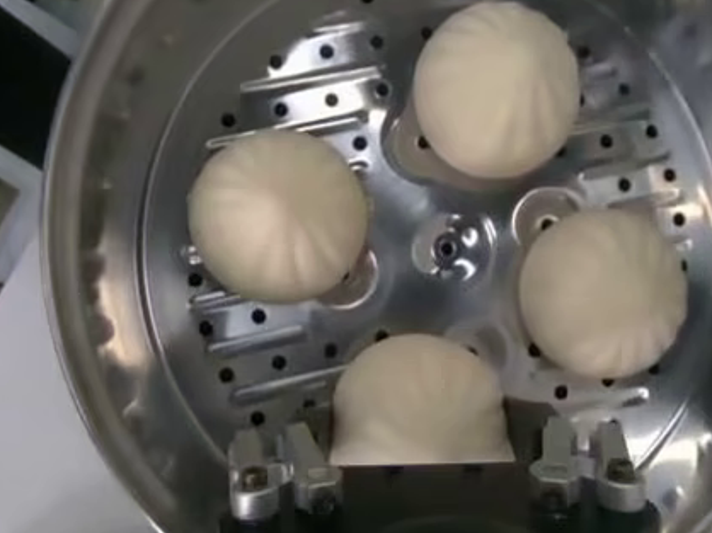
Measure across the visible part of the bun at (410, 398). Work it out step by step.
True size: about 7.0 cm
Endpoints: (335, 400), (502, 397)
Apparent size = sqrt((502 - 335)^2 + (400 - 397)^2) = 167 px
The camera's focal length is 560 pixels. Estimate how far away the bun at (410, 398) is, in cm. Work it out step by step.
Depth = focal length * true size / apparent size = 560 * 7.0 / 167 = 23.5 cm
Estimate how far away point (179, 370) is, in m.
0.25
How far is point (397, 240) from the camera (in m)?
0.26
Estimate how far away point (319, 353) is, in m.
0.26
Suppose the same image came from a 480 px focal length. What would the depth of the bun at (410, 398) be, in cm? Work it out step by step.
Depth = focal length * true size / apparent size = 480 * 7.0 / 167 = 20.1 cm
